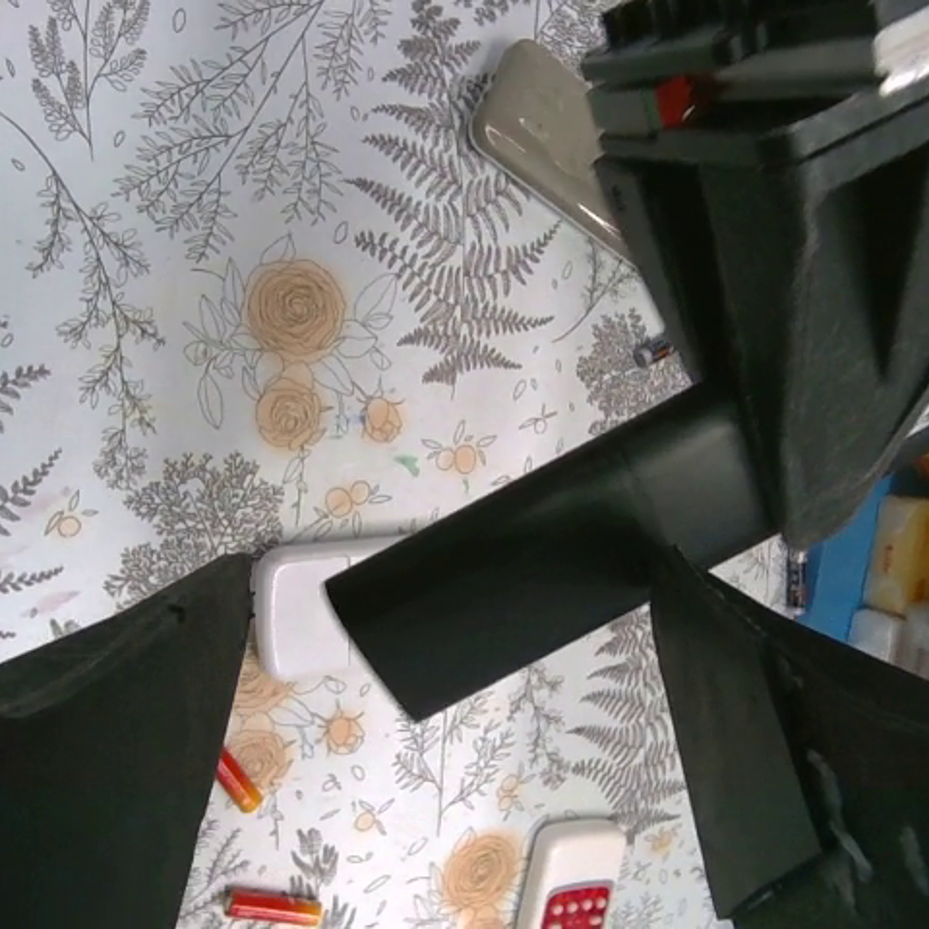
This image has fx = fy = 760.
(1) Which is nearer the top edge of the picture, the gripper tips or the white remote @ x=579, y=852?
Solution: The gripper tips.
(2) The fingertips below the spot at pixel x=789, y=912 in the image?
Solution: No.
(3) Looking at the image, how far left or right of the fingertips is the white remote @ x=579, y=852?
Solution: 6.5 centimeters to the right.
